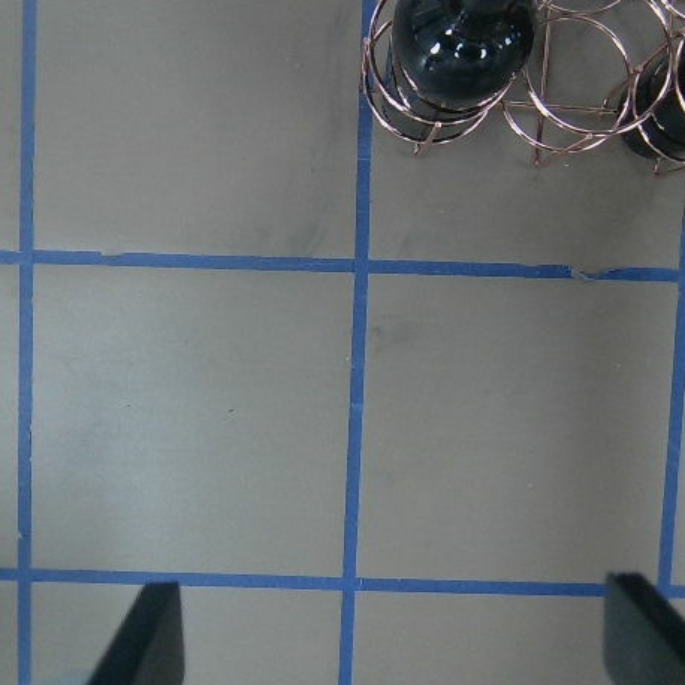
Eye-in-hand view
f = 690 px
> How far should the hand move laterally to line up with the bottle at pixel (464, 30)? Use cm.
4.5 cm to the right
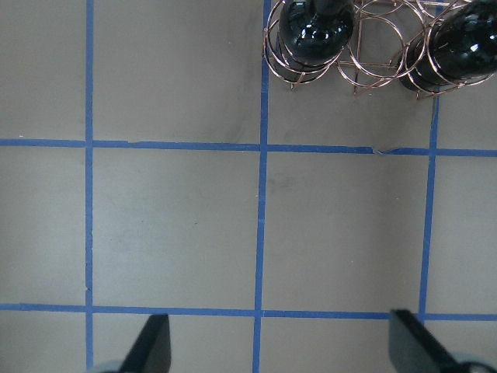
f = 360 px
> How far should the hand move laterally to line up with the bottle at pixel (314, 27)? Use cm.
4.4 cm to the right
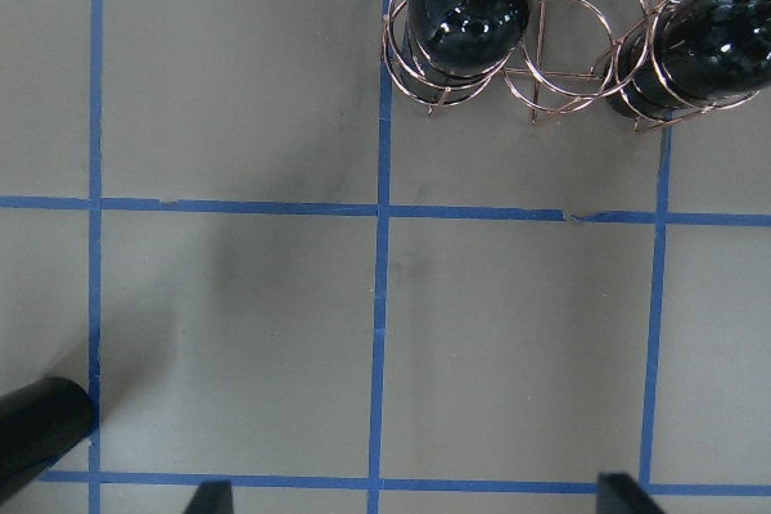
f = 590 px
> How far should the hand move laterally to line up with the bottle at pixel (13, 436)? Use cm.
25.5 cm to the left
